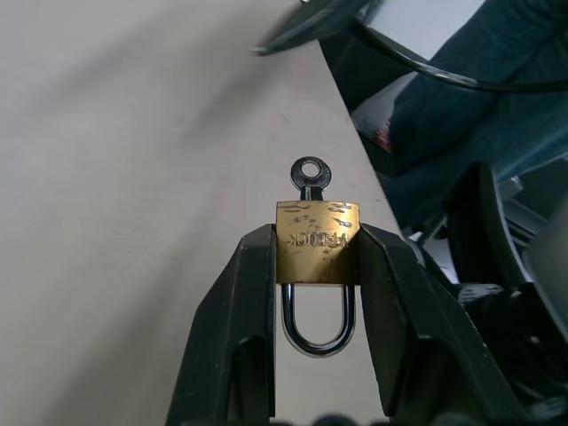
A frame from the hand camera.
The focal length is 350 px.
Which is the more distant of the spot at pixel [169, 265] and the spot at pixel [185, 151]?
spot at pixel [185, 151]
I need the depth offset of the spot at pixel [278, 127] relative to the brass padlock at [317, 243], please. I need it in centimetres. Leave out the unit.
18.0
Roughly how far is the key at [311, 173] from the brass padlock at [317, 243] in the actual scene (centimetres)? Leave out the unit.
2.9
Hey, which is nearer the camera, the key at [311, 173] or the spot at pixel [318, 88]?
key at [311, 173]
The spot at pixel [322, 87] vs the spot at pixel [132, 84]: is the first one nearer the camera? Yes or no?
no
